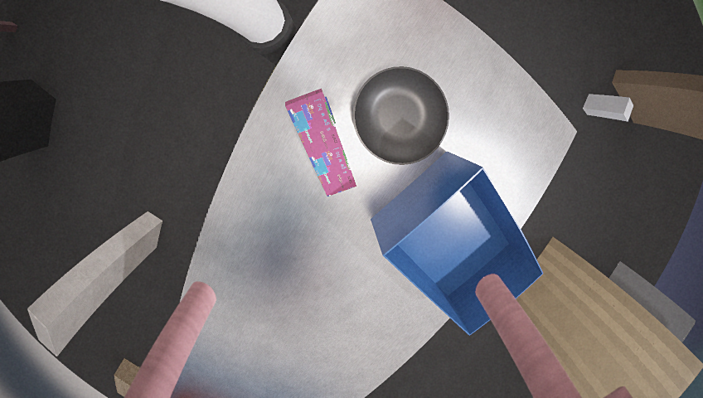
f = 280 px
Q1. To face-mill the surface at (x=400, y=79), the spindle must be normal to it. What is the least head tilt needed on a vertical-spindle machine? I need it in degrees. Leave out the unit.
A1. 39

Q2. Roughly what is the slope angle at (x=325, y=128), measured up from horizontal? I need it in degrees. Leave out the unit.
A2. 25

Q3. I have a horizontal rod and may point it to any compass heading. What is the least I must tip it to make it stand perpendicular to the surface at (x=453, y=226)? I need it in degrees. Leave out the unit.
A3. 90

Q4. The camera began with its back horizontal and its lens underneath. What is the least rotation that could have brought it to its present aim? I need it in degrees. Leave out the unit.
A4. 19

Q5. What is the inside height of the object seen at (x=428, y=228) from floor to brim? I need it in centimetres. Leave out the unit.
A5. 13.0

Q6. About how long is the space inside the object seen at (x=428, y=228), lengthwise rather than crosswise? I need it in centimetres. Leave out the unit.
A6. 27.1

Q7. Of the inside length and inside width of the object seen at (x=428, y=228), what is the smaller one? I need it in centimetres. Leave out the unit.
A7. 18.4

